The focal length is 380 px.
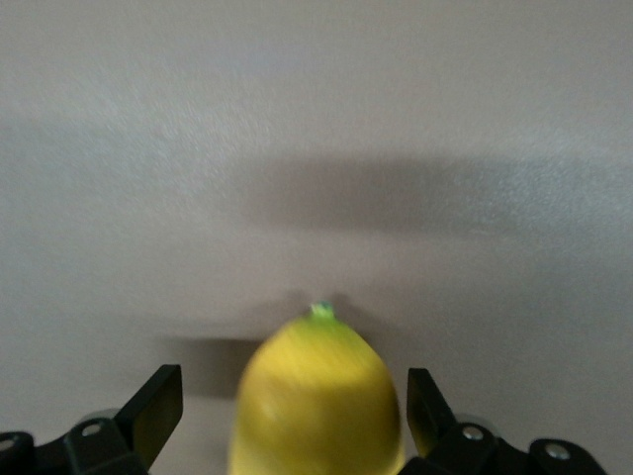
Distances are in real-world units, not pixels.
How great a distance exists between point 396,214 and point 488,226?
3.9 centimetres

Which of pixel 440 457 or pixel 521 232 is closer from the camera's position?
pixel 440 457

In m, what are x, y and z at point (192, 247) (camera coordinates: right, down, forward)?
(-0.054, 0.003, 0.161)

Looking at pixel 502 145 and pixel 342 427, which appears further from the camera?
pixel 502 145

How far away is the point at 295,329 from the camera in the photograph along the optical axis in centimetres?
14.9

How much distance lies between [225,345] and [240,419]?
0.042m

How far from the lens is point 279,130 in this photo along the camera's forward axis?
153 millimetres

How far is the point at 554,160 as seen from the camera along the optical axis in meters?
0.156

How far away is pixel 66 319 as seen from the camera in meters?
0.166

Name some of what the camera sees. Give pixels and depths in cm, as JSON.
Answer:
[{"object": "lemon", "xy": [318, 395], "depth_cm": 12.6}]

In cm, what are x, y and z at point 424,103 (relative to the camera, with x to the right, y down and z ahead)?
(4.2, -5.5, 15.2)

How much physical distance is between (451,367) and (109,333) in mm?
153

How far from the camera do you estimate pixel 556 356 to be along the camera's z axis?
17.1 centimetres

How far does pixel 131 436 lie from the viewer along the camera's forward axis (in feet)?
0.375

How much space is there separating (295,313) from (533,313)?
10.5 centimetres

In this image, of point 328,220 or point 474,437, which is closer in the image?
point 474,437

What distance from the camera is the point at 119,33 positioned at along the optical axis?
0.480 feet

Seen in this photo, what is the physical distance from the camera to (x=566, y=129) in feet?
0.504
